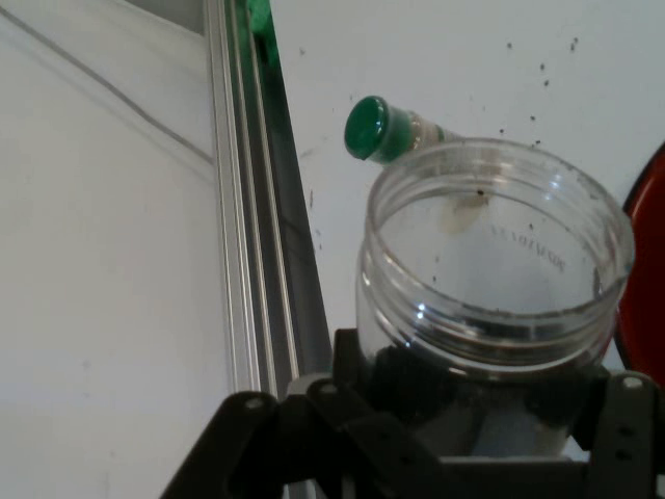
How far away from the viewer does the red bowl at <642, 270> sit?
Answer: Around 27 centimeters.
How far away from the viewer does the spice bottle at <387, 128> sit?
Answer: Around 35 centimeters.
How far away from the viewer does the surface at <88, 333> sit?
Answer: Around 63 centimeters.
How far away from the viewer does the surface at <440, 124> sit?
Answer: Around 47 centimeters.
